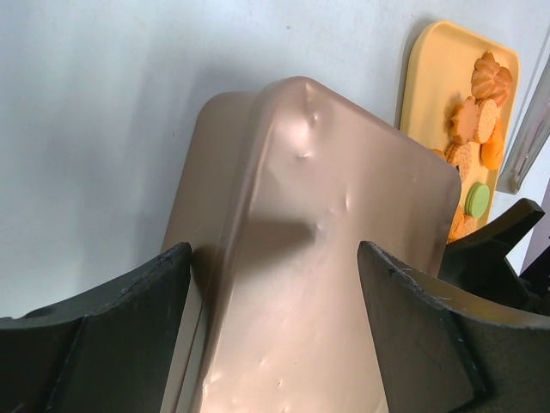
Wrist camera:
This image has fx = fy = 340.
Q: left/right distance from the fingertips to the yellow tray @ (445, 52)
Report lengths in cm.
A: 15.0 right
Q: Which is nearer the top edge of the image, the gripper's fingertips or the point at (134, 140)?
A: the point at (134, 140)
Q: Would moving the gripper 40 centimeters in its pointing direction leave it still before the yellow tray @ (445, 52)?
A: no
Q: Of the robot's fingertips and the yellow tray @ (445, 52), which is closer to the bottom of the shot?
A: the robot's fingertips
